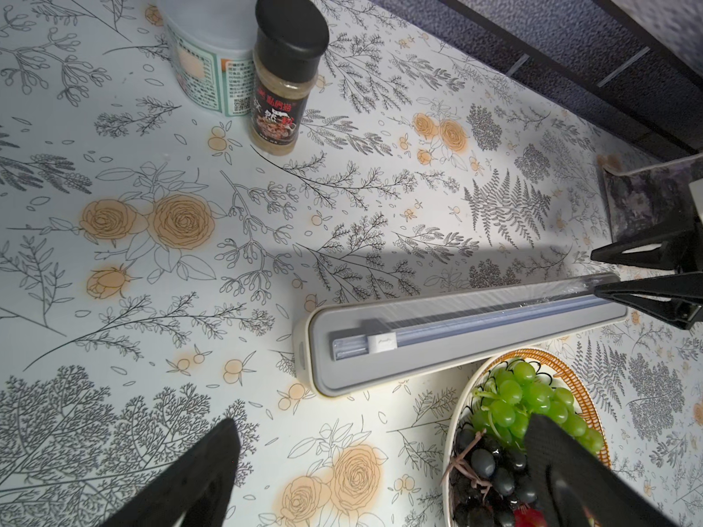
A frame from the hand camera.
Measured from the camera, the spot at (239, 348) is 0.221 metres away.
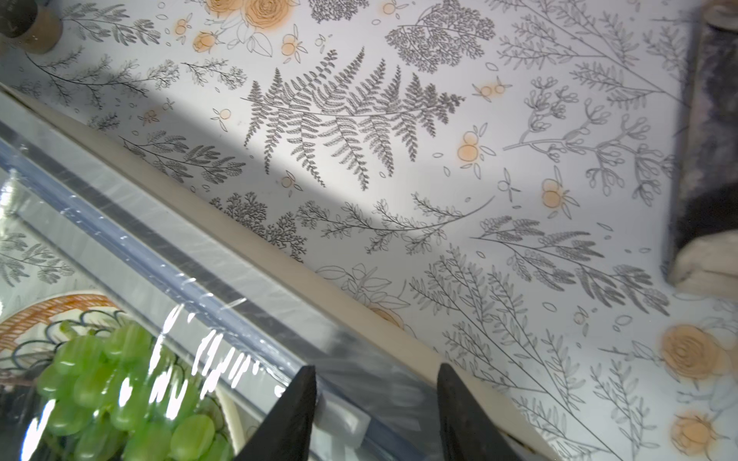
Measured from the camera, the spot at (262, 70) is 0.200 metres away.
